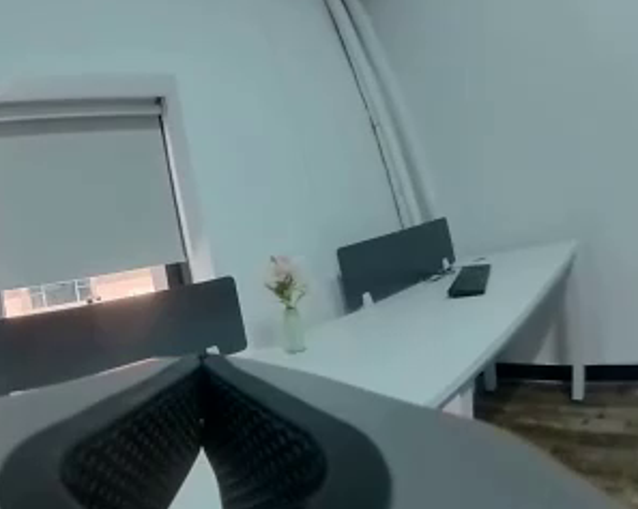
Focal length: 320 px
**Question:** Find the distance between the flowers at (280,284) and the camera.
**Answer:** approx. 90 cm

**Question:** Depth-wise, which is further back, the spot at (310,160) or the spot at (488,151)?
**Answer:** the spot at (488,151)

**Question:** Checking: how far is the spot at (194,104) from my camera right now?
**Answer:** approx. 103 cm

**Question:** Give me the range from the camera to the spot at (31,271).
**Answer:** approx. 79 cm

